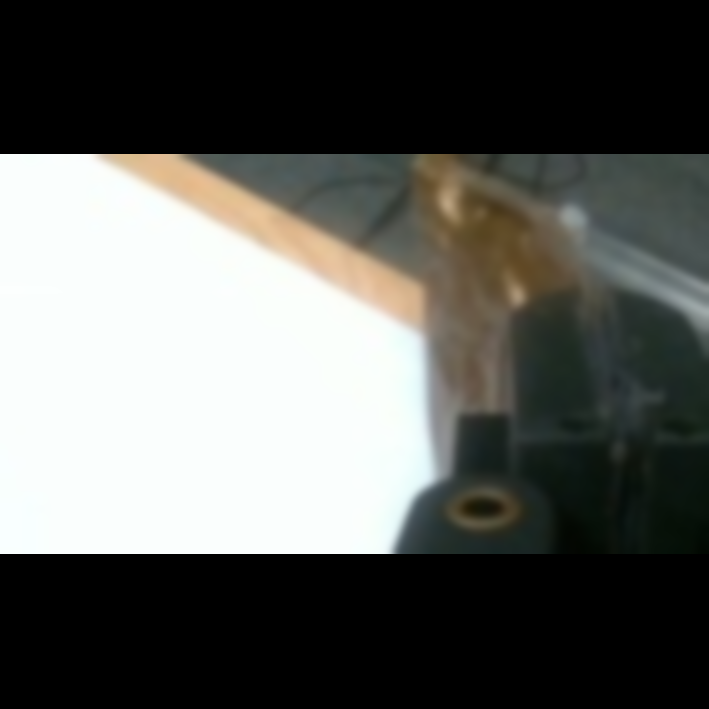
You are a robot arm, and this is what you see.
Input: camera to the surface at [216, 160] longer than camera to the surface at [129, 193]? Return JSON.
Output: {"answer": true}
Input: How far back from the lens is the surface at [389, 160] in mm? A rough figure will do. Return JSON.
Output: {"answer_mm": 1577}
